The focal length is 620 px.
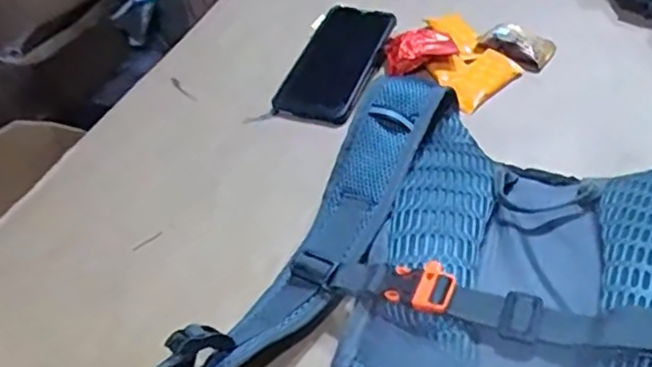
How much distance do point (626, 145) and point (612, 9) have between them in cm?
26.8

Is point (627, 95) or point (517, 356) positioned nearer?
point (517, 356)

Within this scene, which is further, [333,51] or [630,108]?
[333,51]

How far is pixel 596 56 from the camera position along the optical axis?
2.180 ft

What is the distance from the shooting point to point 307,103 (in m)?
0.639

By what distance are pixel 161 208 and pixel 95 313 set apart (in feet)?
0.383

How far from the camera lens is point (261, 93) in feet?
2.089

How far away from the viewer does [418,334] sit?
0.378 meters

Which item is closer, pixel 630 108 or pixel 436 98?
pixel 436 98

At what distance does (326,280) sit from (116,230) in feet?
0.602

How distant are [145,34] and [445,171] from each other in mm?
2184

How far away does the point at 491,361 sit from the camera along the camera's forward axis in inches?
14.08

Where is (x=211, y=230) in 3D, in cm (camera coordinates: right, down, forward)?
(-9.1, 3.8, 52.4)

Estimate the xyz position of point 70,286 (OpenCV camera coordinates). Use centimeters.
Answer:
(-17.4, 7.2, 46.0)

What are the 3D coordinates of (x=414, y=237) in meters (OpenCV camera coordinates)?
(0.061, 0.037, 0.421)

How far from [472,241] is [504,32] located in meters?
0.341

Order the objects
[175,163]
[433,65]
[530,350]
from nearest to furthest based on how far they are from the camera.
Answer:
[530,350], [175,163], [433,65]

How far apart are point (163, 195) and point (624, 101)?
449 millimetres

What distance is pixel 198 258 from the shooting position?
1.670ft

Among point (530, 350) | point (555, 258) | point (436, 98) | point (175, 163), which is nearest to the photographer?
point (530, 350)

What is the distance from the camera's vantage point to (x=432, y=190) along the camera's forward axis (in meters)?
0.458

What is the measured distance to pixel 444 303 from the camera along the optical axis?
1.209 feet

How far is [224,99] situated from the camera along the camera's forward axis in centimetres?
65.4
